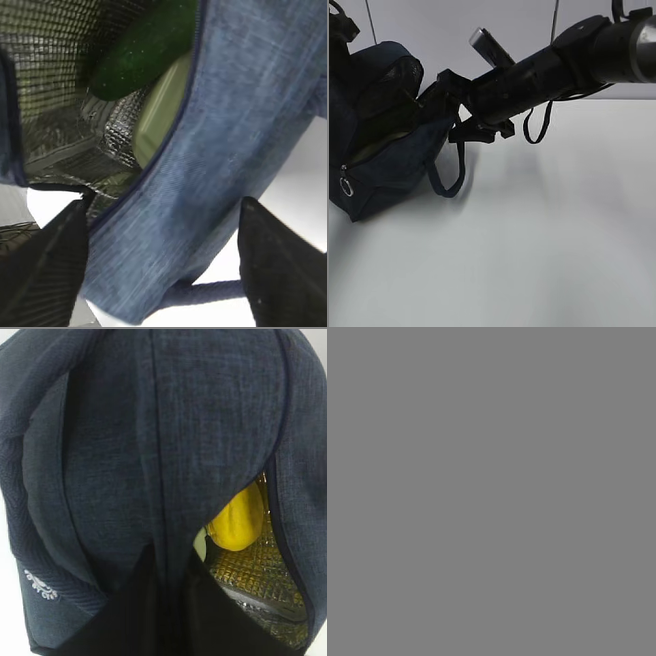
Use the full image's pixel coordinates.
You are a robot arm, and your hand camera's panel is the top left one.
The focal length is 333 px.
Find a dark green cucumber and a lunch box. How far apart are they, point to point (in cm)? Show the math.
Dark green cucumber: at (142, 48), depth ≈ 23.1 cm
Lunch box: at (162, 112), depth ≈ 25.6 cm
Gap in the image plane ≈ 4.4 cm
Depth gap = 25.6 − 23.1 = 2.5 cm
Total distance = √(gap in the image plane² + depth gap²) = √(4.4² + 2.5²) = 5.1 cm
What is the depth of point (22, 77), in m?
0.205
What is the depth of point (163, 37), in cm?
22.6
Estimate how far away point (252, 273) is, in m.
0.102
